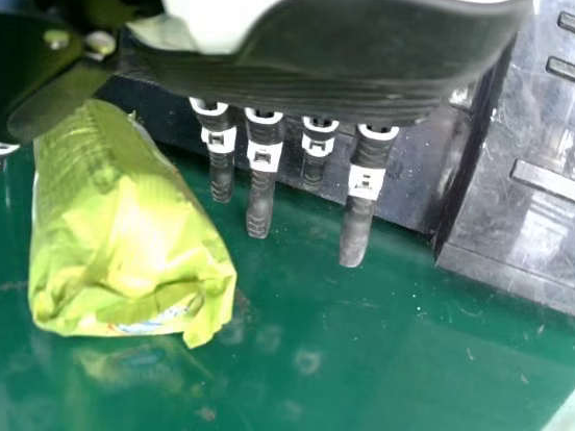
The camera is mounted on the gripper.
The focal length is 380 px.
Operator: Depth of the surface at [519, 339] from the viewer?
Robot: About 15 cm
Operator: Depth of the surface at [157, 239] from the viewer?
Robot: About 9 cm
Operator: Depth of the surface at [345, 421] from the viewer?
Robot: About 10 cm
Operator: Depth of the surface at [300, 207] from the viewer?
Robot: About 21 cm
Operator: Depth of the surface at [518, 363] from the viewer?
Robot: About 13 cm
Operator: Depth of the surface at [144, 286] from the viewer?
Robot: About 9 cm
